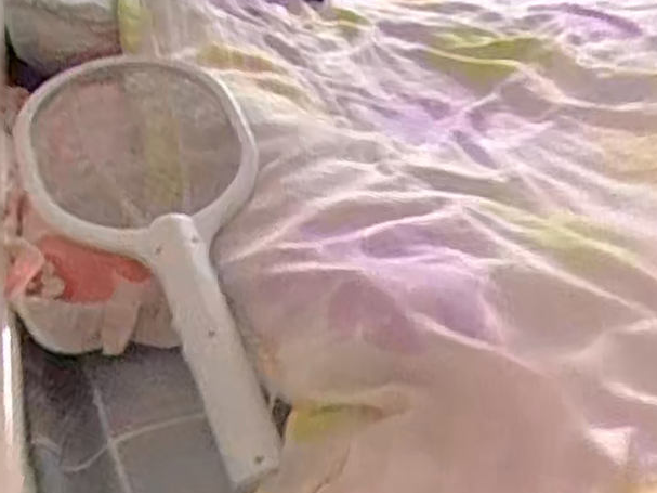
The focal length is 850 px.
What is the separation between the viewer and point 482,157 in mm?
849

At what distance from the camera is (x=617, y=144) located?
89.8 centimetres

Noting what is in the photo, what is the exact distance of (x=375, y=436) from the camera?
49.9cm

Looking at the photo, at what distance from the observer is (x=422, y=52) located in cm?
110.4

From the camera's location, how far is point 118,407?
0.57 m

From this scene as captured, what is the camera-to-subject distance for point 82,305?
23.40 inches

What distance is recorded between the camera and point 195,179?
665 mm

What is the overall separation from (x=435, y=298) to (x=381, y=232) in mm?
103

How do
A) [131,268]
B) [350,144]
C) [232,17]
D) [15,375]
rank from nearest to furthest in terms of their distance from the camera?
[15,375] < [131,268] < [350,144] < [232,17]

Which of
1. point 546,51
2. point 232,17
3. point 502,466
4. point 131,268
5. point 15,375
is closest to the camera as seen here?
point 502,466

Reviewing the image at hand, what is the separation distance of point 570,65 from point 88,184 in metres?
0.67

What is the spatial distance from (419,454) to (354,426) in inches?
1.68

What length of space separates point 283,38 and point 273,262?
479 millimetres

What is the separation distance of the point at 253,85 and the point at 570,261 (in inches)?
13.98

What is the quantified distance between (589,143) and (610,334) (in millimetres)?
354

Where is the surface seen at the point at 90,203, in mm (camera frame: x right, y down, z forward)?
(-179, -33, 638)

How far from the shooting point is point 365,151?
79.2 cm

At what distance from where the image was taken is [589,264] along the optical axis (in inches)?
25.86

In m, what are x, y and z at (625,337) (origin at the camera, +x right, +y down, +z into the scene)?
(0.209, 0.064, 0.597)

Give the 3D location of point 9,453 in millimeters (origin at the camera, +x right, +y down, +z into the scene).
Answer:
(-185, 120, 492)

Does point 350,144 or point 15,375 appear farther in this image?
point 350,144

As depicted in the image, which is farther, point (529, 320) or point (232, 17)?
point (232, 17)
